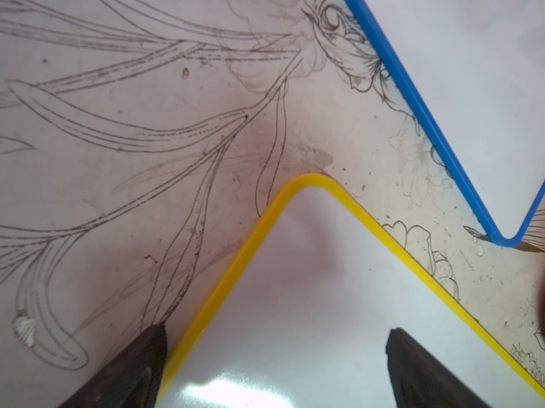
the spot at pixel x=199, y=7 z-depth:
0.100 meters
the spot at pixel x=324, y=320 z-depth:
0.121 meters
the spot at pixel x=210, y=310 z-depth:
0.103 meters
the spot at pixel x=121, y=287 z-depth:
0.092 meters
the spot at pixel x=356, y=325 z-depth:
0.127 meters
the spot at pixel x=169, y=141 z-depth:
0.097 meters
